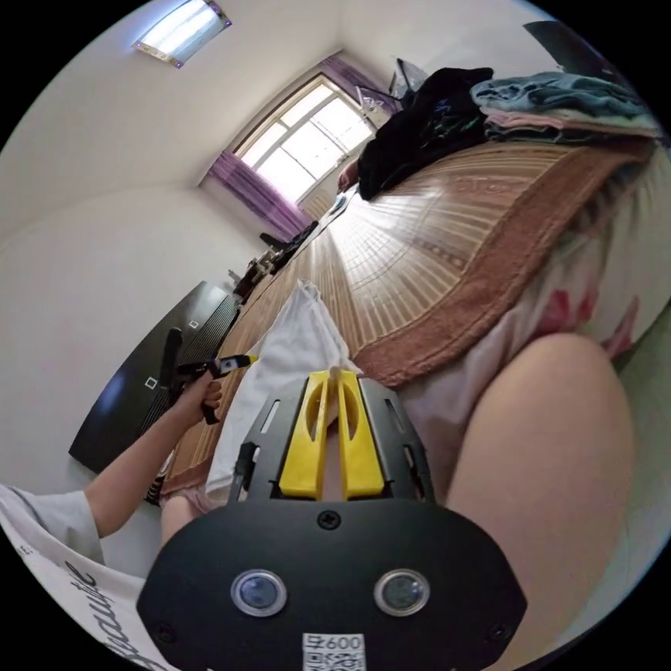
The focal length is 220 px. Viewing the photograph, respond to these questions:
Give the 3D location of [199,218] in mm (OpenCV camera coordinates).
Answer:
(-3411, -3016, 4483)

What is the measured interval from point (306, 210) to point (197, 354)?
5.320 m

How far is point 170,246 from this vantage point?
3.325m

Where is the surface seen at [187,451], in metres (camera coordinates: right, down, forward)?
(-0.747, 0.573, 0.856)

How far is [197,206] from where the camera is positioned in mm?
4671

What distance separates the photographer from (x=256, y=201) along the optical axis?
558.3 centimetres

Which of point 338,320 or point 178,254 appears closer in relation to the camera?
point 338,320

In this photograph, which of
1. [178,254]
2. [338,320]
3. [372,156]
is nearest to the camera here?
[338,320]

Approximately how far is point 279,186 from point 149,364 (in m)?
6.064

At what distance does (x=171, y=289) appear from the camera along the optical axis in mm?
2906

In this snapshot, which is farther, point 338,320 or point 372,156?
point 372,156

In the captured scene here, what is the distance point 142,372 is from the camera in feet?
6.081

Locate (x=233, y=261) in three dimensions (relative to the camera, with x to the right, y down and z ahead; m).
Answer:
(-2.335, -1.726, 4.591)

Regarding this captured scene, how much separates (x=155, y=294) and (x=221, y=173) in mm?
4908

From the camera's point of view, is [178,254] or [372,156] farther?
[178,254]

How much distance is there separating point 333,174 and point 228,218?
3.302 metres

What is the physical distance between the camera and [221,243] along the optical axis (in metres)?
4.596

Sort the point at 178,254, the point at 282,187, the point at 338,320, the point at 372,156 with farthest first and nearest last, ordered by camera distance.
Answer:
1. the point at 282,187
2. the point at 178,254
3. the point at 372,156
4. the point at 338,320

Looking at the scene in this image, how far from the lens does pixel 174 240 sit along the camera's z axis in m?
3.480

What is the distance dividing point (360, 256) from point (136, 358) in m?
2.706

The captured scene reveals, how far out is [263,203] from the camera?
5.616 meters

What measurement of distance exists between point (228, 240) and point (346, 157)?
4076 mm

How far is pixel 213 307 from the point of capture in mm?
3231
